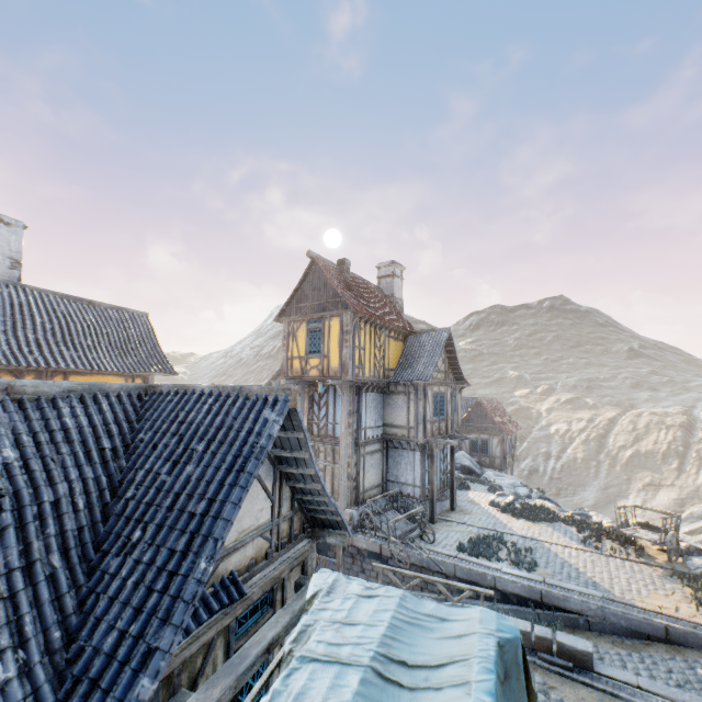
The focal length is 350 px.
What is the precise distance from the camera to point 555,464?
169 ft

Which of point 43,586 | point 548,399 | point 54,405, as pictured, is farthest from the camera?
point 548,399

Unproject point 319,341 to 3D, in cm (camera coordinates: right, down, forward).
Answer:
(-146, -44, 1642)

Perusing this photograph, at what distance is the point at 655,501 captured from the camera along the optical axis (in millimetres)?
41219

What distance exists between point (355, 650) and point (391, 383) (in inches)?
562

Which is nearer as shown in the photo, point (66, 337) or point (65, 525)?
point (65, 525)

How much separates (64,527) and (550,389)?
286 feet

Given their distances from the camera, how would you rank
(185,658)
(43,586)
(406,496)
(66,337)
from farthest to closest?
(406,496)
(66,337)
(185,658)
(43,586)

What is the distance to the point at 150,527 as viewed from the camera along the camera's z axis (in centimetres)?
431

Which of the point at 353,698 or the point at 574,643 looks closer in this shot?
the point at 353,698

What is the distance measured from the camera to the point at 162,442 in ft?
17.4

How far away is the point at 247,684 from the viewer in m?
5.11

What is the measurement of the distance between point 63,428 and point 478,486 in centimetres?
2511

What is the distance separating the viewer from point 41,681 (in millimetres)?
3148

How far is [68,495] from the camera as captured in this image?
4391mm

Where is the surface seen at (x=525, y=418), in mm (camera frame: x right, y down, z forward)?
(32803, 12648, 65812)

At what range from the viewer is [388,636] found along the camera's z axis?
189 inches

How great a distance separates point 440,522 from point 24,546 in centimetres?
1721

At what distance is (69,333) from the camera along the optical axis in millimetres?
13148

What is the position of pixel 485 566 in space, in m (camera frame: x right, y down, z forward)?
(4.97, 7.98, 12.99)

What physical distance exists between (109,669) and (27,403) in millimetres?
3415

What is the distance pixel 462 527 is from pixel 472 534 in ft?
3.04

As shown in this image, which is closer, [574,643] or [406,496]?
[574,643]
